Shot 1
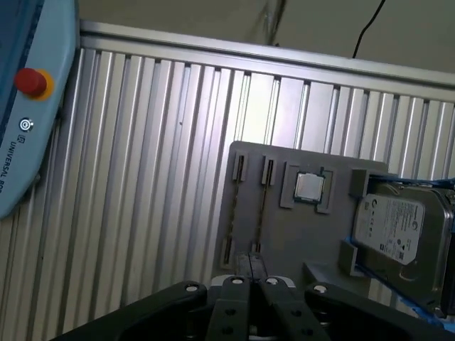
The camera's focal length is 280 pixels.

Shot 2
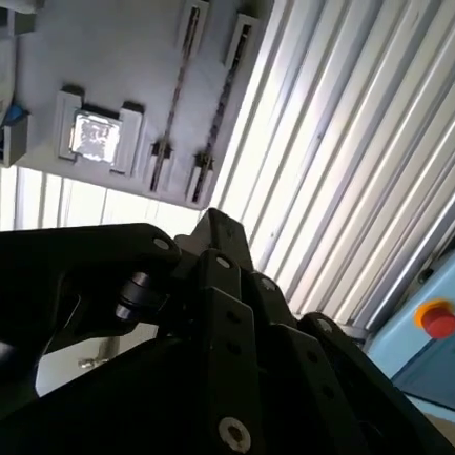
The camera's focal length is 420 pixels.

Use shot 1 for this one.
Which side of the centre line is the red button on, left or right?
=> Left.
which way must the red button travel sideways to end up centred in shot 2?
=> Left.
